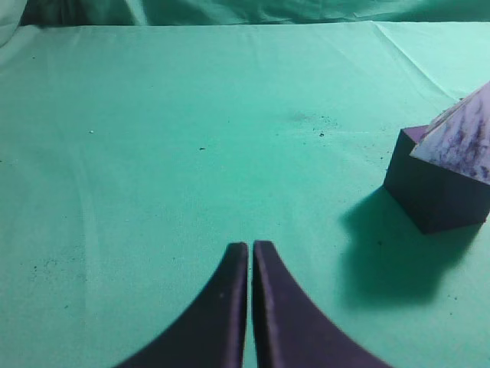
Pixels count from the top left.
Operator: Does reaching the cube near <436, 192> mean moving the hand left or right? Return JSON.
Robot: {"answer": "right"}
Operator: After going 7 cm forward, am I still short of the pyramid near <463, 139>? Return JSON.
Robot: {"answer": true}
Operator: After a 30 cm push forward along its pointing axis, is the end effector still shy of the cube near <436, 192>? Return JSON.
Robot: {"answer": false}
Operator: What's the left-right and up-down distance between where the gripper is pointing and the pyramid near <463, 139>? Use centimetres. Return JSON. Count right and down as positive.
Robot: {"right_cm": 13.9, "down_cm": -0.3}
